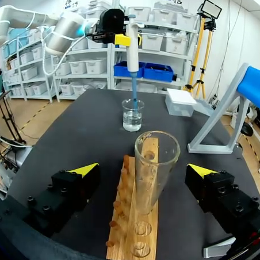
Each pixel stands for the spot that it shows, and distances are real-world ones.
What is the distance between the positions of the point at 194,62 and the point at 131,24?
1.523 m

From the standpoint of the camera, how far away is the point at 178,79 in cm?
160.1

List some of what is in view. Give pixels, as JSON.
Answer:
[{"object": "clear tip box", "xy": [182, 101]}, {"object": "clear test tube", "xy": [154, 172]}]

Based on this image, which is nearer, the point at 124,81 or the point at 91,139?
the point at 91,139

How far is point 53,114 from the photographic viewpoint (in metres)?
1.816

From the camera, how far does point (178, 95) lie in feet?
1.469

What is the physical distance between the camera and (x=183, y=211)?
0.600 feet

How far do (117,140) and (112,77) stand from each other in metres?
1.608

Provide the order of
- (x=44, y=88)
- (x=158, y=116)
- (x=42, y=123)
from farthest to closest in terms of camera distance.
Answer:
(x=44, y=88)
(x=42, y=123)
(x=158, y=116)

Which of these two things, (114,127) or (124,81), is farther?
(124,81)

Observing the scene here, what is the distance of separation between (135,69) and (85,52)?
68.36 inches

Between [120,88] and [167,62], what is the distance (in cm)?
97.4

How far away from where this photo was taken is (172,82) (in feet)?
5.129

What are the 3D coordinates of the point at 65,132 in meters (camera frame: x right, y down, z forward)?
(-0.216, 0.011, 0.364)

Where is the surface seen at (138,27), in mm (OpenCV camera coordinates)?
(10, -215, 188)

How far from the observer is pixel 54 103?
2121 mm

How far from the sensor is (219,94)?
6.536 ft

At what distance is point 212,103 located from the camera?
81.46 inches
